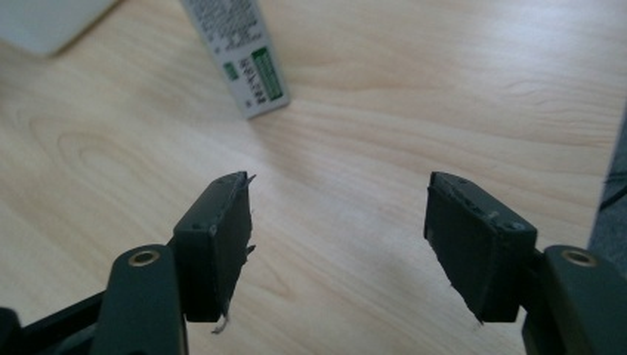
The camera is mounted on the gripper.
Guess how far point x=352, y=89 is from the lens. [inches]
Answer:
Roughly 7.3 inches.
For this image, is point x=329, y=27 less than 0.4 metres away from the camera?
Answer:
yes
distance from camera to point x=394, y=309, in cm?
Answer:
Point x=394, y=309 sits about 13.2 centimetres away.
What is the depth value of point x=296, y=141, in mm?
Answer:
174 millimetres.
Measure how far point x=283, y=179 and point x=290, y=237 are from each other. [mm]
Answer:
~31 millimetres
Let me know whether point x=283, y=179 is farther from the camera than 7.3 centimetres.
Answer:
yes
